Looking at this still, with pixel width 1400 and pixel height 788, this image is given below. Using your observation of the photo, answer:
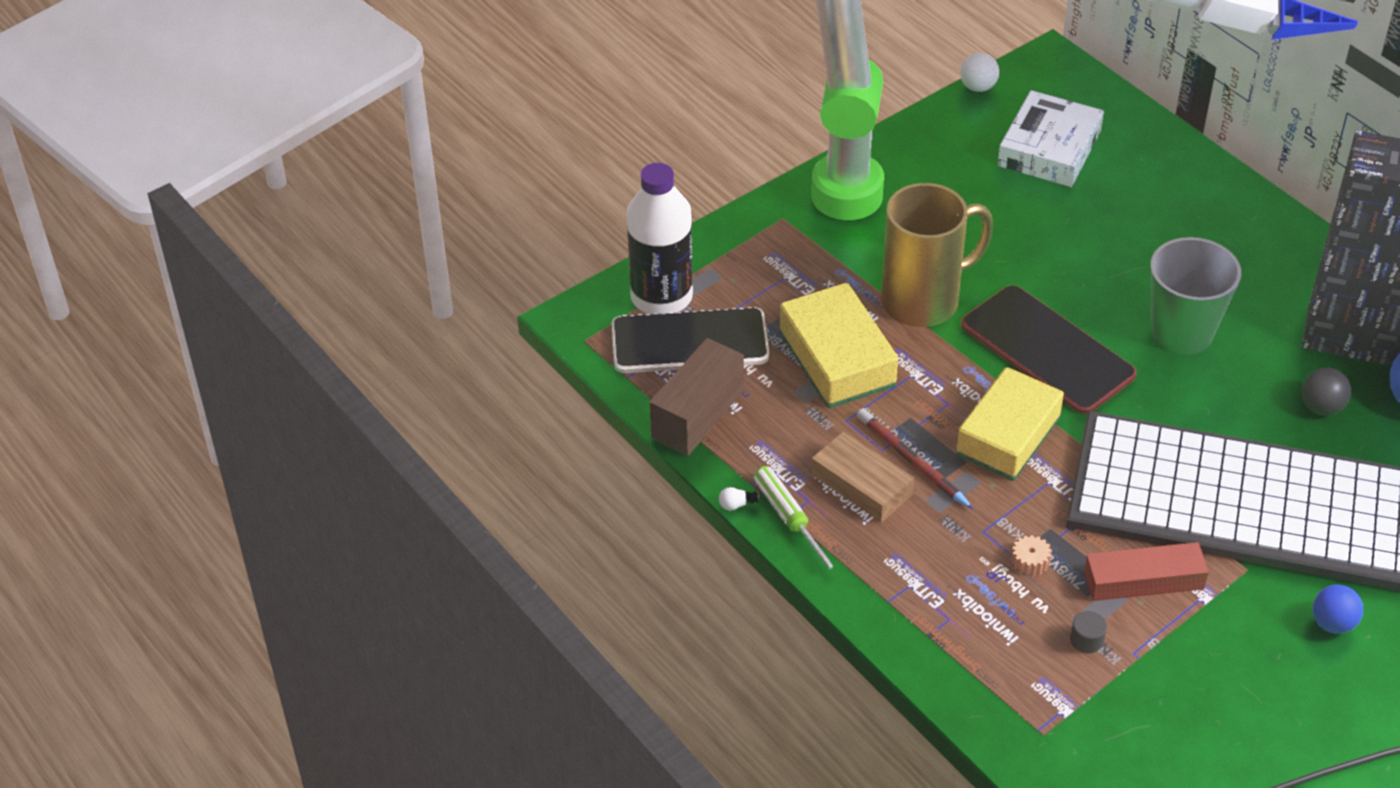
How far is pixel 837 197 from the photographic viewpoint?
2167 mm

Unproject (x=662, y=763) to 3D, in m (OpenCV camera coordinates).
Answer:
(-0.023, 0.229, 1.385)

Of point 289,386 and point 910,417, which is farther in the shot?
point 910,417

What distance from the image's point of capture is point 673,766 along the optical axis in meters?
1.383

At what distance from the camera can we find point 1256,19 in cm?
192.3

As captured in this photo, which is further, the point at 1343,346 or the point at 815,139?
the point at 815,139

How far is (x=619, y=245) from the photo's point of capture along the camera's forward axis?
10.495 ft

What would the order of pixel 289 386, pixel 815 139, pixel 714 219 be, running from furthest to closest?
pixel 815 139, pixel 714 219, pixel 289 386

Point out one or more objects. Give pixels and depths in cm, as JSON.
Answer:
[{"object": "screwdriver", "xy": [786, 506], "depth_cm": 192.0}, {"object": "phone", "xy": [1048, 348], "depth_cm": 205.9}]

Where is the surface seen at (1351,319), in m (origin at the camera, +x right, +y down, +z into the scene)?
(0.591, -0.068, 2.024)

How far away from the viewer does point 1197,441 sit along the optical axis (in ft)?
6.451

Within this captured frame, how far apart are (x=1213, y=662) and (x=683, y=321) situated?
0.583m

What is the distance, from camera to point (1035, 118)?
2.247 meters

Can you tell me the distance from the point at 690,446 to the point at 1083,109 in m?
0.586

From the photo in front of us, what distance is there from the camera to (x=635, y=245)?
6.723 ft

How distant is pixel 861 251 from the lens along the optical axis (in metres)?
2.161

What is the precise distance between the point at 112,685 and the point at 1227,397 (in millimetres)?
1405

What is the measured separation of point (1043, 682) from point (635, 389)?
1.548 ft
